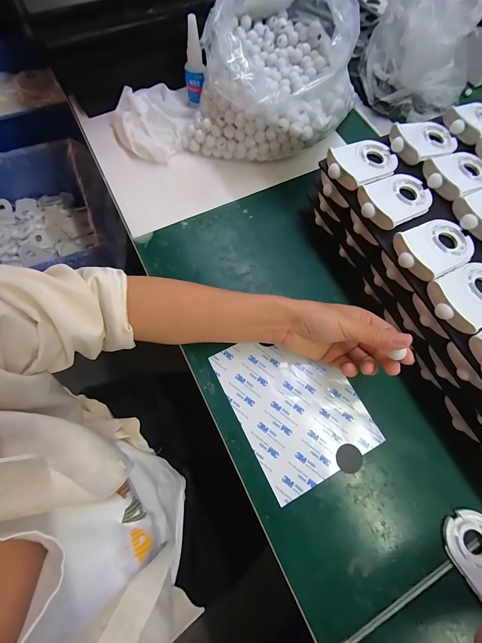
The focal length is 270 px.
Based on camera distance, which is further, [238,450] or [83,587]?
[238,450]

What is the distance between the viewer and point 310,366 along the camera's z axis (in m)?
0.332

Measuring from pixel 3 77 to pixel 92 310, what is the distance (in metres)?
1.275

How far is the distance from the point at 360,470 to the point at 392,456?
0.129ft

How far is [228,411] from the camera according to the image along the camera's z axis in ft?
1.012

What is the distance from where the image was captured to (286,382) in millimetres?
324

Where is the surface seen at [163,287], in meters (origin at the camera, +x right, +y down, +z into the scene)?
(-0.088, -0.038, 0.307)

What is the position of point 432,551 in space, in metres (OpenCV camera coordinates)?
(0.194, 0.234, 0.277)

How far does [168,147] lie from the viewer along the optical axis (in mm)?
427

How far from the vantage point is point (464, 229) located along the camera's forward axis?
29.9cm

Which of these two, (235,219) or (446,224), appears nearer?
(446,224)

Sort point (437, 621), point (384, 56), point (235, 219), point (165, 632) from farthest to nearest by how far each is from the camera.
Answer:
point (384, 56) > point (235, 219) > point (437, 621) > point (165, 632)

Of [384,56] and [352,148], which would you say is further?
[384,56]

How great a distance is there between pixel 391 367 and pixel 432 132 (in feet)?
1.034

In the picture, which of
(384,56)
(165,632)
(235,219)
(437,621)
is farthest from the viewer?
(384,56)

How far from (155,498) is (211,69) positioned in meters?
0.595

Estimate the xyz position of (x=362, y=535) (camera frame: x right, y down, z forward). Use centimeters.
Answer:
(12.3, 21.6, 27.6)

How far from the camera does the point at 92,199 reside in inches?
29.72

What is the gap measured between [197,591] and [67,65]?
79.5 centimetres

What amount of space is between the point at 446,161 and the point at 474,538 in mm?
418

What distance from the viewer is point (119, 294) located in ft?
0.924

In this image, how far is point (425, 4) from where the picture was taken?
395mm

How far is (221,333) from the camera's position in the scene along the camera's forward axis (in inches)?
12.05
